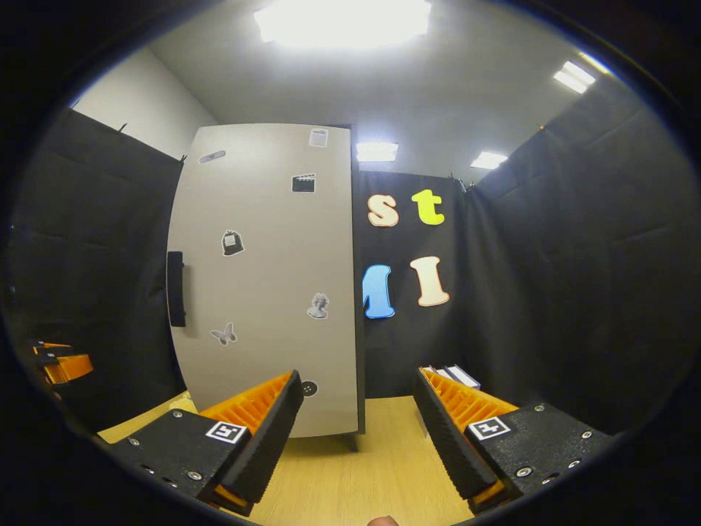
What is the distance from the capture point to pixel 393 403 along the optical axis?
0.719 metres

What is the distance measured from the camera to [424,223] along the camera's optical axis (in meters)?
1.262

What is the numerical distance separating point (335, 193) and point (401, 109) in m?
2.455

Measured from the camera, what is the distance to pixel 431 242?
1218 mm

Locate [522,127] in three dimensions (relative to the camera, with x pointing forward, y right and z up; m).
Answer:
(1.751, 2.071, 1.895)

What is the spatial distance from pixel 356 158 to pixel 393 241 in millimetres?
803

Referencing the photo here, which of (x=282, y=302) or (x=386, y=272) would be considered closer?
(x=282, y=302)

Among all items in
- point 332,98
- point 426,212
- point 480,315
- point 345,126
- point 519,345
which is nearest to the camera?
point 345,126

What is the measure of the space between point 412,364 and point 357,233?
870 mm

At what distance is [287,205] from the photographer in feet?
1.302

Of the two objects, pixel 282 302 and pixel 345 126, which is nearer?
pixel 282 302

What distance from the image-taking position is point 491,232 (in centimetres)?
104.9

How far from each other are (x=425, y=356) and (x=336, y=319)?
2.636 ft

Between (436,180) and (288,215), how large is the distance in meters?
1.317

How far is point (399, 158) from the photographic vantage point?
294.2cm

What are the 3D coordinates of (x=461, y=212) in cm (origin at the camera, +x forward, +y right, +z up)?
(129.4, 68.5, 36.1)

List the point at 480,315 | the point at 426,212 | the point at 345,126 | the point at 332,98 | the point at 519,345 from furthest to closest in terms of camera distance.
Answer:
the point at 332,98 > the point at 426,212 > the point at 480,315 > the point at 519,345 > the point at 345,126

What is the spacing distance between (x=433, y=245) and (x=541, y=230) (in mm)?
610

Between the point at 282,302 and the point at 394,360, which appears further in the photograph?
the point at 394,360

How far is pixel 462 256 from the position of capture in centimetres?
118.4

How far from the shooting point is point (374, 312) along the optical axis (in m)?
1.092

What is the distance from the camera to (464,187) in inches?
53.88

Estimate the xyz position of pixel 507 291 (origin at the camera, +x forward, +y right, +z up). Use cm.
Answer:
(88.7, 72.2, -14.7)
